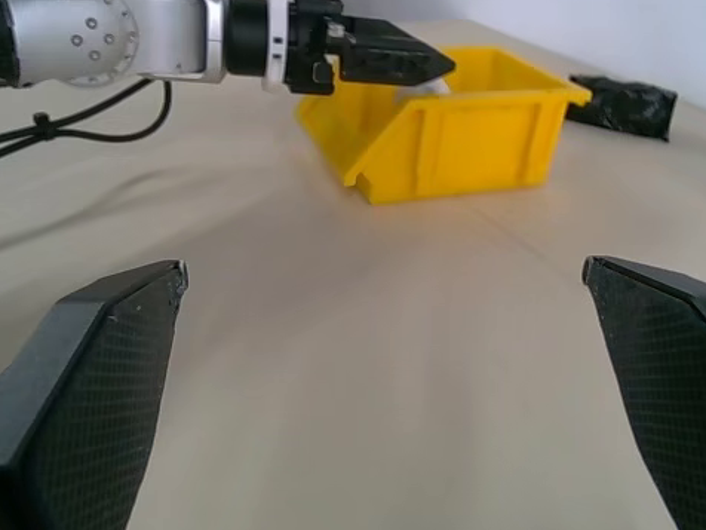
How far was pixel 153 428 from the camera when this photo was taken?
0.291 feet

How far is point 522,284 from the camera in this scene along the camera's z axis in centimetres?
34.1

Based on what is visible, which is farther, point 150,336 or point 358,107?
point 358,107

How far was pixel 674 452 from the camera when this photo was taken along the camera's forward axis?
76 mm

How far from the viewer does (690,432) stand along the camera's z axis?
0.073 metres

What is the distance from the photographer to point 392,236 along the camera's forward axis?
374 millimetres

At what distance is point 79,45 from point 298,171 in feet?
0.612

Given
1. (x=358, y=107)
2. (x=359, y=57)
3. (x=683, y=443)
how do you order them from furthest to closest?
(x=358, y=107)
(x=359, y=57)
(x=683, y=443)

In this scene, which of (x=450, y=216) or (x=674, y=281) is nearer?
(x=674, y=281)

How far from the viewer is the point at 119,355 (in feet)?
0.246

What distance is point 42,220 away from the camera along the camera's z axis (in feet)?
1.190

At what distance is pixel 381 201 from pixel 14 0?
0.239 m

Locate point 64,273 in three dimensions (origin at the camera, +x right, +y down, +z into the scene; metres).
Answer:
(-0.158, 0.005, 0.321)

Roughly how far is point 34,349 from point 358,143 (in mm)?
330

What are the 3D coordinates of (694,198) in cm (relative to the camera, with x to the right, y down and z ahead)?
(26.8, -5.2, 44.9)

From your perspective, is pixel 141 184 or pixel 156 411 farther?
pixel 141 184

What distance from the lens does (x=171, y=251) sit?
346 mm

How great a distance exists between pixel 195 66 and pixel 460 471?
254 millimetres

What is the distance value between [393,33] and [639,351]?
30.0 cm

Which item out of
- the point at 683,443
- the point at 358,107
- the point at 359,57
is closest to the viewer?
the point at 683,443

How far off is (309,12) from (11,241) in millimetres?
219

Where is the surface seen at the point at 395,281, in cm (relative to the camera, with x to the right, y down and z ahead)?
(2.4, 0.9, 33.6)

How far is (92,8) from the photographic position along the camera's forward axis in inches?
11.32
